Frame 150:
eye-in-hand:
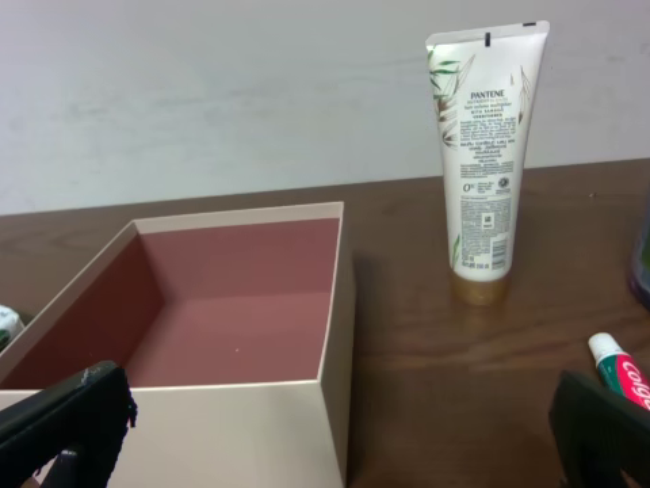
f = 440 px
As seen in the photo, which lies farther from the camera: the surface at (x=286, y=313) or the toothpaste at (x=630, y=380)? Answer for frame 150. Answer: the surface at (x=286, y=313)
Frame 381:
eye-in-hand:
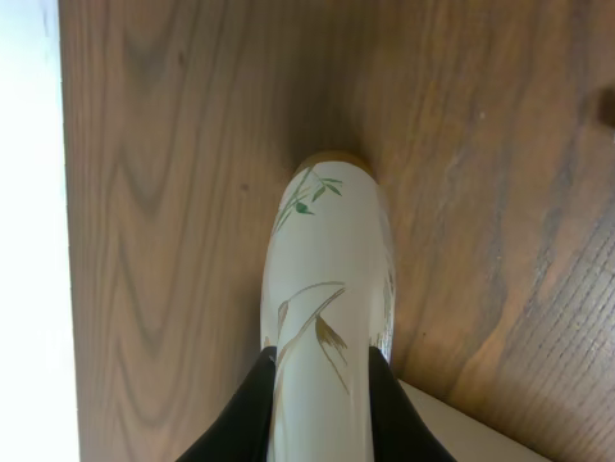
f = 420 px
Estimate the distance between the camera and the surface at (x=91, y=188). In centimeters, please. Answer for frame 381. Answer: 33.8 centimeters
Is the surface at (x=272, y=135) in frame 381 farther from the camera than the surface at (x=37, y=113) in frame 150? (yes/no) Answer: no
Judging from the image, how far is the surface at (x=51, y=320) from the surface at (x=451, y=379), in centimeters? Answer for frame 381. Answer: 36.3 centimeters
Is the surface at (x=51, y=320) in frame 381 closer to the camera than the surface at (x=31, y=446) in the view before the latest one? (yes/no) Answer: no
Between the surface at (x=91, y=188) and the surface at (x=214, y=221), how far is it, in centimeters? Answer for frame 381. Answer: 12.5 centimeters
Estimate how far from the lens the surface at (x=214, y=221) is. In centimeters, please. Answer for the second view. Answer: 28.6 centimeters
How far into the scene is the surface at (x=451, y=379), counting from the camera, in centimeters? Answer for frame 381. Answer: 23.9 centimeters
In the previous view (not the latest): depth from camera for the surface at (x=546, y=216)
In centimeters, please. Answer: 47.6 centimeters
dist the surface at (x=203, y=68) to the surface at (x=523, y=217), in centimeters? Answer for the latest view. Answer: 19.6 centimeters
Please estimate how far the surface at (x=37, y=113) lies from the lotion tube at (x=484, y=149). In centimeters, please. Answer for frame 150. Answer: 61.2 centimeters
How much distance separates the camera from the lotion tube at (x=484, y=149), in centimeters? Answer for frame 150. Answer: 30.5 centimeters
